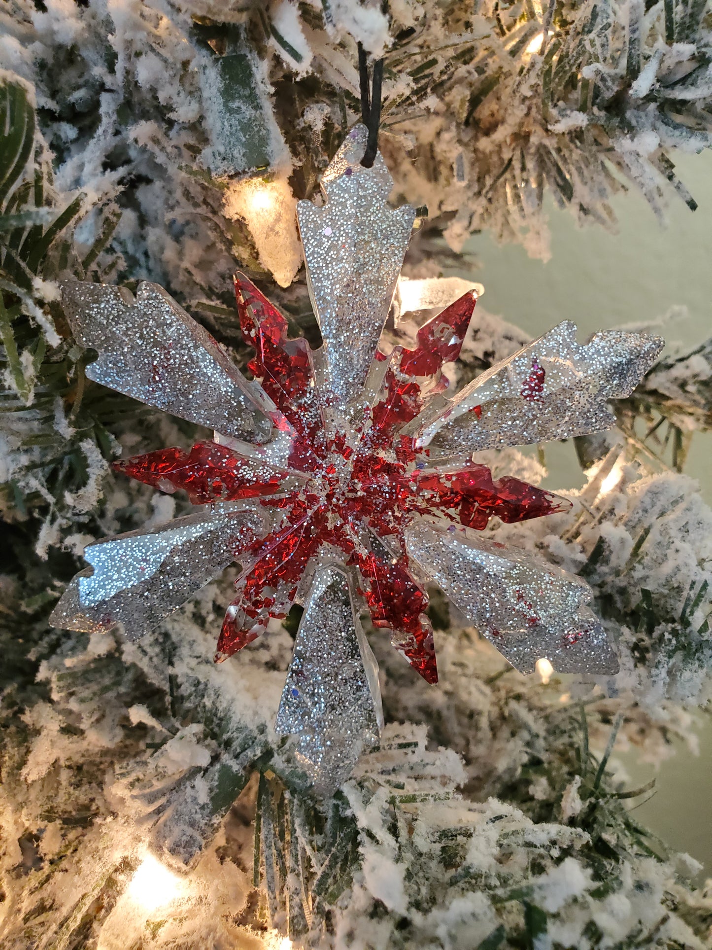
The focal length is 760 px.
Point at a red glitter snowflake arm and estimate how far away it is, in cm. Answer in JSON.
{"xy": [282, 372], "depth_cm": 11.4}
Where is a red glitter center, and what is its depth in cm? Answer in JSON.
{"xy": [343, 479], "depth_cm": 11.4}
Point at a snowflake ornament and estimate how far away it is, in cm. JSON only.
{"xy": [346, 472], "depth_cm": 11.3}
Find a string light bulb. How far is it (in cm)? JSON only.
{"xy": [268, 221], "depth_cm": 11.6}
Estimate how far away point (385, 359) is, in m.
0.117
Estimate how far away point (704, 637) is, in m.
0.121
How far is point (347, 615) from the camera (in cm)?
11.6
